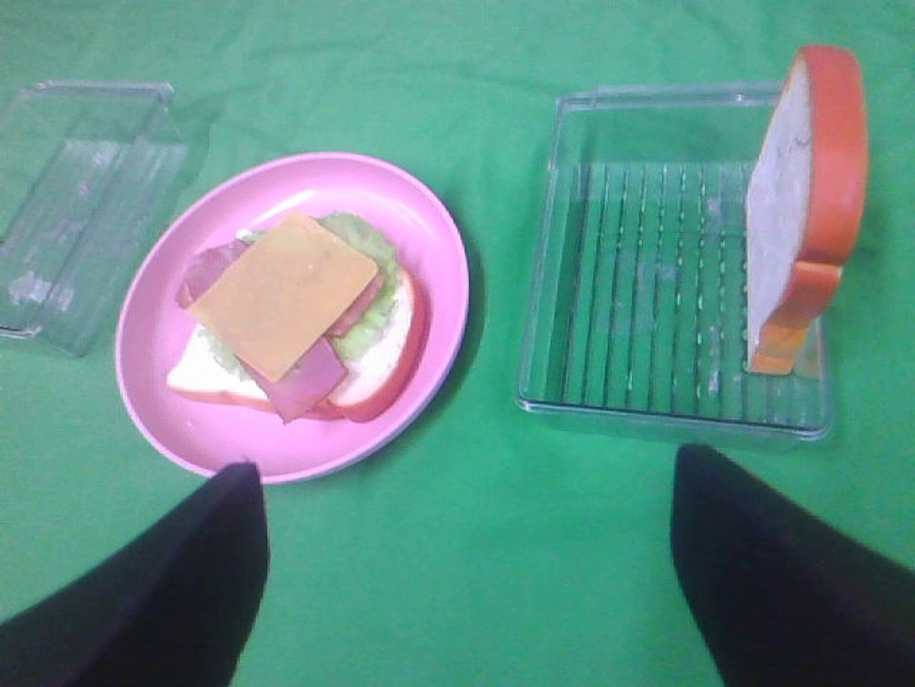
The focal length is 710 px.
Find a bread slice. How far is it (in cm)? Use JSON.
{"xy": [805, 193], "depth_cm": 26.3}
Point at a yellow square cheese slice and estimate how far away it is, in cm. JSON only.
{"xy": [275, 301], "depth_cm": 40.1}
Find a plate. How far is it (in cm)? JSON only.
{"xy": [205, 437], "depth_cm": 39.7}
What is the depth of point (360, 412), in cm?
37.5
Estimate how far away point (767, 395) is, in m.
0.351
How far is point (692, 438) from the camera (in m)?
0.342
